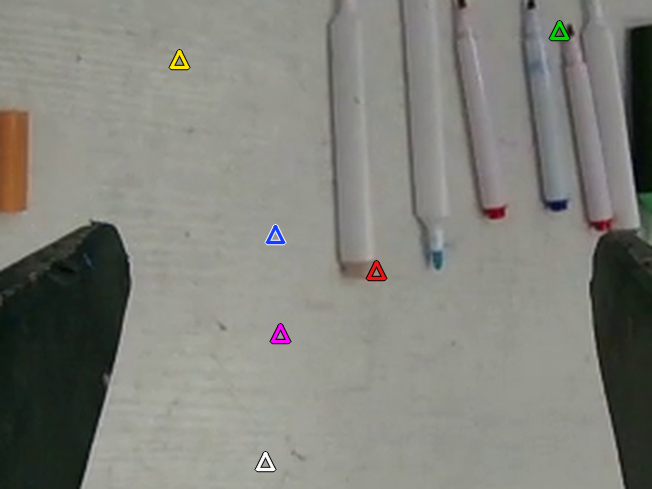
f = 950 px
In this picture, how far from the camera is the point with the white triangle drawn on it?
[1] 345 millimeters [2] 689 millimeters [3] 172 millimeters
1
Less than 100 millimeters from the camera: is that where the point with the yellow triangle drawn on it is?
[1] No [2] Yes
1
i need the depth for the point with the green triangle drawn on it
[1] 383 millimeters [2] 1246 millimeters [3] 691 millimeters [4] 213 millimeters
1
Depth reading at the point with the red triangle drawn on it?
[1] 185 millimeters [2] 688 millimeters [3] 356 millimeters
3
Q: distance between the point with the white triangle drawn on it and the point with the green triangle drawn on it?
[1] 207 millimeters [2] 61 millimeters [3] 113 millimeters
1
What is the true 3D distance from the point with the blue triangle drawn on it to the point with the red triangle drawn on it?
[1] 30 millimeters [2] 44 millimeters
2
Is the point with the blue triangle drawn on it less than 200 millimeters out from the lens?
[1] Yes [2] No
2
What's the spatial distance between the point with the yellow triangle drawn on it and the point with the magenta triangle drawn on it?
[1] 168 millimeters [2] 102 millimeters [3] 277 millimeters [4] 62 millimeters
2
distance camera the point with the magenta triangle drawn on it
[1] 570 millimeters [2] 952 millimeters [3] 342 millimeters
3
